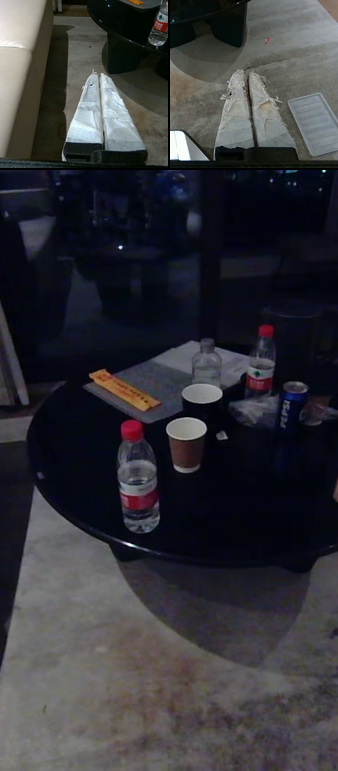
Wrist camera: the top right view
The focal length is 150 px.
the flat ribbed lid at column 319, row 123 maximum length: 10.7 inches
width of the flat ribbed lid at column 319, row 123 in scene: 7.4 inches
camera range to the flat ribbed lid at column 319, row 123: 27.3 inches
